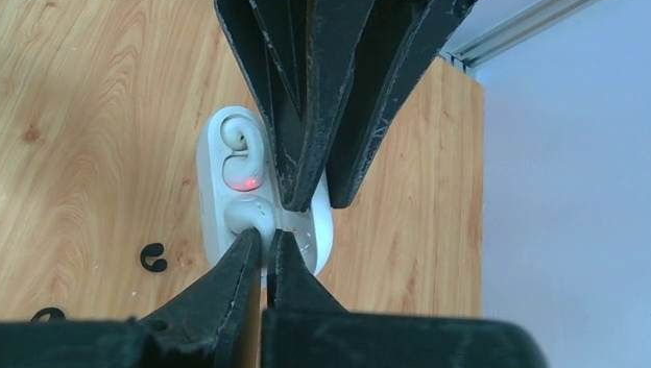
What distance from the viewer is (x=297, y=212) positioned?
0.497 feet

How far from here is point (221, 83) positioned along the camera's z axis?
19.08 inches

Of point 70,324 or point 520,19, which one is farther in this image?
point 520,19

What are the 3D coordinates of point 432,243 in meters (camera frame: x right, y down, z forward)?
(0.141, 0.080, 0.619)

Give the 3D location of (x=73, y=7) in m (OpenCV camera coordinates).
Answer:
(-0.242, -0.170, 0.406)

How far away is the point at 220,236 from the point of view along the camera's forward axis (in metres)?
0.150

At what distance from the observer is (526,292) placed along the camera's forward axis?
0.605 m

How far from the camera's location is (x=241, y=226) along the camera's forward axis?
0.478 ft

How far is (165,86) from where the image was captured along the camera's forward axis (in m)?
0.444

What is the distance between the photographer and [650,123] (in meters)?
0.560

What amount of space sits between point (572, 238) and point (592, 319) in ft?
0.326

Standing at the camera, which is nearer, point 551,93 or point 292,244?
point 292,244

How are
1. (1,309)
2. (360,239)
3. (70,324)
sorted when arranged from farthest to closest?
(360,239) → (1,309) → (70,324)

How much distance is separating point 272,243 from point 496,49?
2.467ft

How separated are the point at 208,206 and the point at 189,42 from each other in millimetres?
372

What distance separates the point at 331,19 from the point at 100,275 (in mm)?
346

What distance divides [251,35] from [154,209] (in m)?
0.304

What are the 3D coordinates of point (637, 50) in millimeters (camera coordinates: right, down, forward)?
(388, -167, 602)

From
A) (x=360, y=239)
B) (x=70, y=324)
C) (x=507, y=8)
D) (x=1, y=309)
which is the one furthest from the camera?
(x=507, y=8)

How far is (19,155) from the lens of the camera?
1.146ft

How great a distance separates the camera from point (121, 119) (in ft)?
1.342

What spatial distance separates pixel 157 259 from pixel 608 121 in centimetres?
56.7

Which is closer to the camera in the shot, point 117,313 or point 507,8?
point 117,313
